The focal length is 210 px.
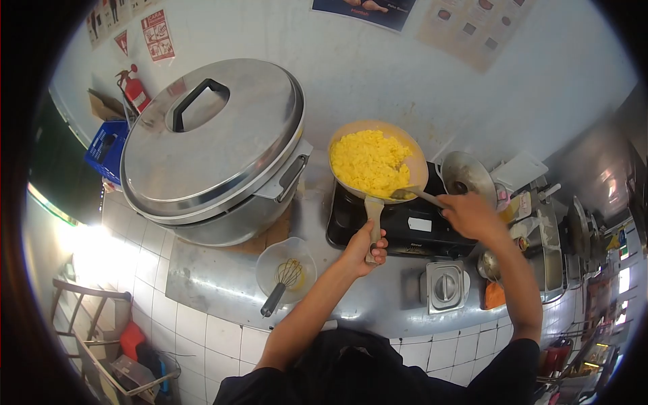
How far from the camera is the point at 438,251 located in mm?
691

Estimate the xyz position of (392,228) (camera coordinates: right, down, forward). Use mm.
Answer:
(150, 92, 678)

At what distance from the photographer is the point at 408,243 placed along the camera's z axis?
66.3 centimetres

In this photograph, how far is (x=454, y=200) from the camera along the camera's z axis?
1.157 feet

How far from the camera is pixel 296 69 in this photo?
70.1cm

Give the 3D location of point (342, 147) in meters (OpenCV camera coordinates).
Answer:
(-0.013, -0.163, 0.616)

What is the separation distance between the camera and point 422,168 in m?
0.627

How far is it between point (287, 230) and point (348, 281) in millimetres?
377

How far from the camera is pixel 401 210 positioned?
26.31 inches

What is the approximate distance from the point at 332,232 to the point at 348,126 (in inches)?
13.58

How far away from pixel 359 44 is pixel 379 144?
38.4 centimetres

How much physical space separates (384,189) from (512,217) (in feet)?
2.177

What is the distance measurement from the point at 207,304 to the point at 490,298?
1103mm

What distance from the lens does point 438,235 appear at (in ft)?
2.163

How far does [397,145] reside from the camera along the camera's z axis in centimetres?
67.0

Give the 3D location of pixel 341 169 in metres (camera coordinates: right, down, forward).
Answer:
(-0.015, -0.089, 0.589)

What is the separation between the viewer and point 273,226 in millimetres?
669

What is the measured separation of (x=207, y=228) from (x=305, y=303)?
0.383 metres
